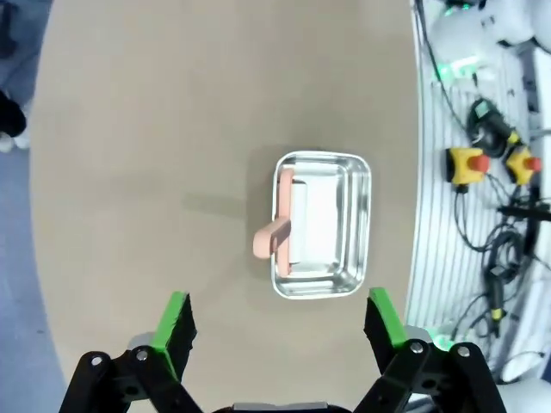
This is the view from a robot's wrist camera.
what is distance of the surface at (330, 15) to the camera 40.9cm
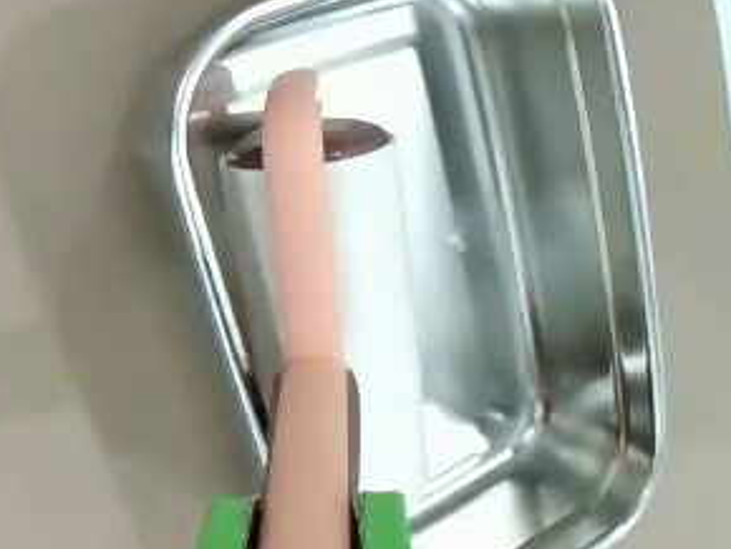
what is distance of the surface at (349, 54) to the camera 25.7cm
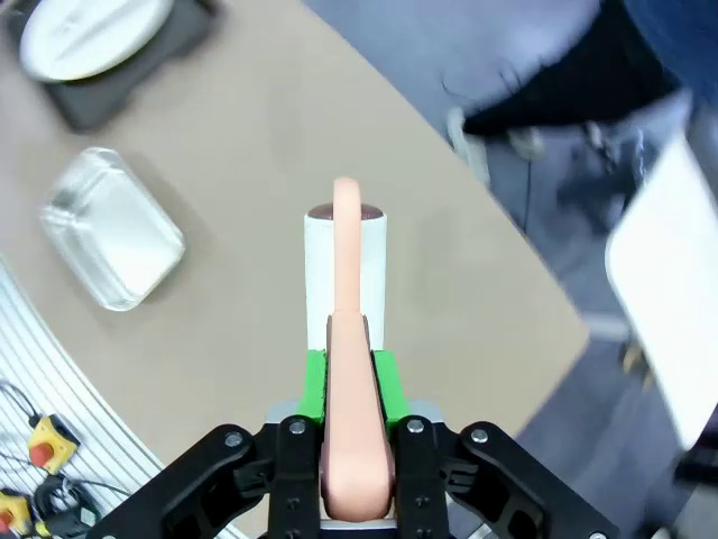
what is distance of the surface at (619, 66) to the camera 70.9cm
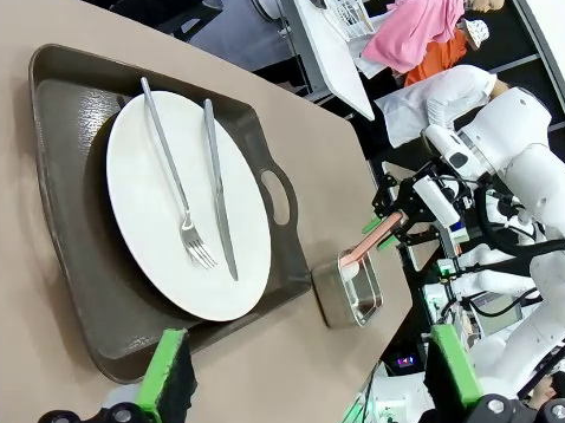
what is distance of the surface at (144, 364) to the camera 32.5cm
